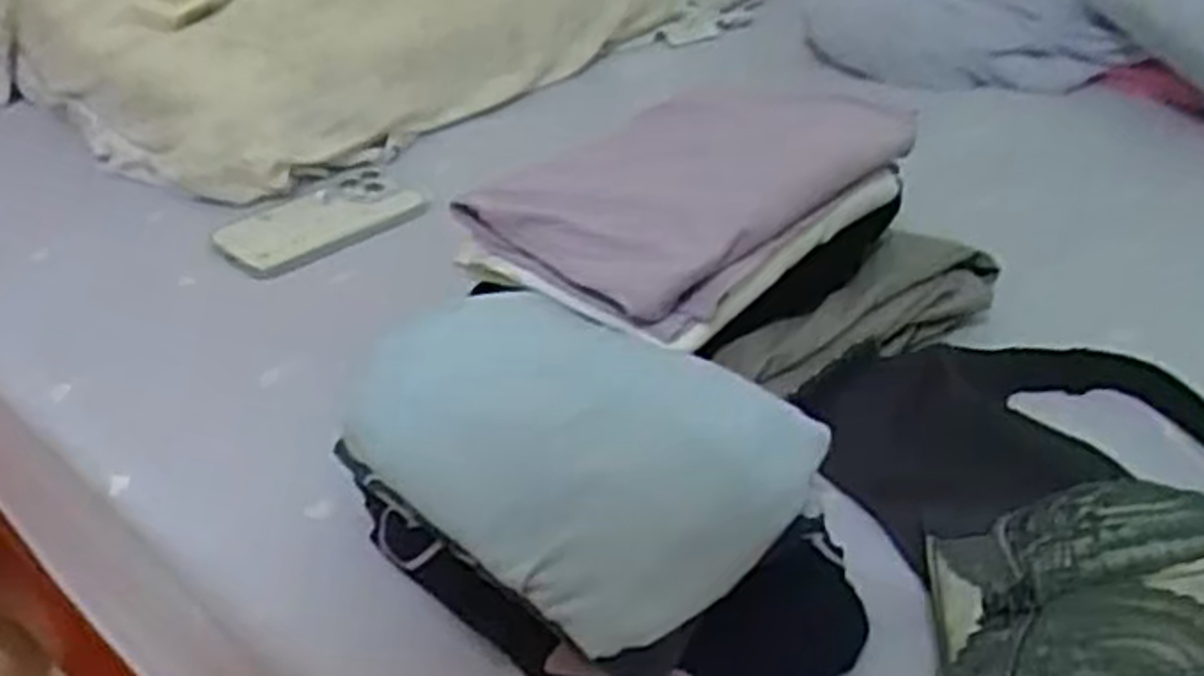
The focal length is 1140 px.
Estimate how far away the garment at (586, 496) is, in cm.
53.4
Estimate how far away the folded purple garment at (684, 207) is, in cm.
64.0
